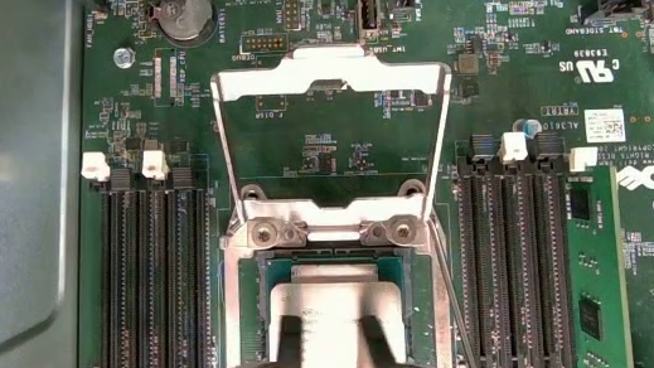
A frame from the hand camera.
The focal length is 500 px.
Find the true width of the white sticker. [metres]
0.013
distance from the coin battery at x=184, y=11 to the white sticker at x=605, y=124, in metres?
0.152
